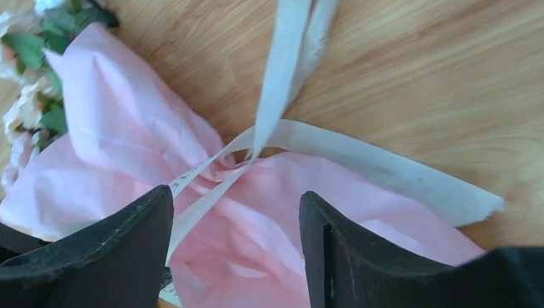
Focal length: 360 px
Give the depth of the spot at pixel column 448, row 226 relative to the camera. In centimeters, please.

18.7 cm, roughly.

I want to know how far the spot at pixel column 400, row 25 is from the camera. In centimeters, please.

It's 22.0 cm away.

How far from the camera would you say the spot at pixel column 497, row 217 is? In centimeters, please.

Its depth is about 19.8 cm.

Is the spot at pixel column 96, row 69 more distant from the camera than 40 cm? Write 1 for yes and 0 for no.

0

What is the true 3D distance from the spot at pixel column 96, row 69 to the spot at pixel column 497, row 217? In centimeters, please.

Best guess: 30.0 cm.

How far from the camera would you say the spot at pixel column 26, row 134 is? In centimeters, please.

Estimated at 43.5 cm.

